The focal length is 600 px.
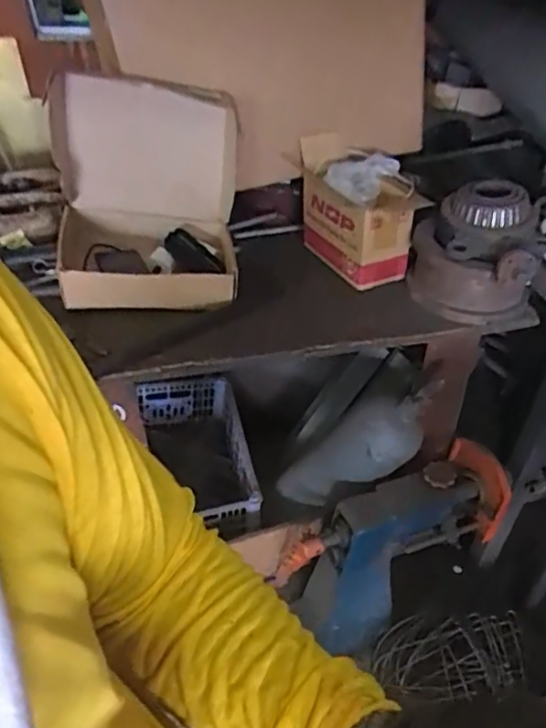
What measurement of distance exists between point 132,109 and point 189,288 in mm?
276

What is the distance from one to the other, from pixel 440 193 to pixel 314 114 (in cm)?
33.2

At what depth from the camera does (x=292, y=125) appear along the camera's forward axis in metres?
1.483

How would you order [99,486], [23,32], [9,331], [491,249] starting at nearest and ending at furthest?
[9,331] → [99,486] → [491,249] → [23,32]

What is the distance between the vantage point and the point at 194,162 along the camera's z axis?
43.19 inches

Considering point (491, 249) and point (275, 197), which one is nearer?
point (491, 249)

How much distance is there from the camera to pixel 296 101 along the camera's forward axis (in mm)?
1413

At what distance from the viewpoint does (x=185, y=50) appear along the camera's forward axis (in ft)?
4.782

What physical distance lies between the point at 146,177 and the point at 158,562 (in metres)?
0.881

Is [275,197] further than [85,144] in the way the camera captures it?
Yes

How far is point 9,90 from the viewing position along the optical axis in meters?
1.629

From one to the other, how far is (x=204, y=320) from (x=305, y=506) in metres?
0.564

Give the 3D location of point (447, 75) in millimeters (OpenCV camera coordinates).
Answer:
(464, -734, 1671)

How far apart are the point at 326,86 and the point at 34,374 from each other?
3.940ft

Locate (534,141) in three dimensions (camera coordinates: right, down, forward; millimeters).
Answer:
(616, -510, 1450)

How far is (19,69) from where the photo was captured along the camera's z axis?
1.610m

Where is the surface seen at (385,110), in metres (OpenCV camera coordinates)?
(0.215, -0.457, 1.188)

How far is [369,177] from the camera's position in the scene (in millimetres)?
1140

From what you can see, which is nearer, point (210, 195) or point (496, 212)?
point (496, 212)

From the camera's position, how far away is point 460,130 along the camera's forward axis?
1507 millimetres

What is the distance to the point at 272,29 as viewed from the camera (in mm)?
1259

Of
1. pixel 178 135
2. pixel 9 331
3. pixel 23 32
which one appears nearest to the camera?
pixel 9 331

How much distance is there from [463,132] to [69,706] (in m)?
1.565
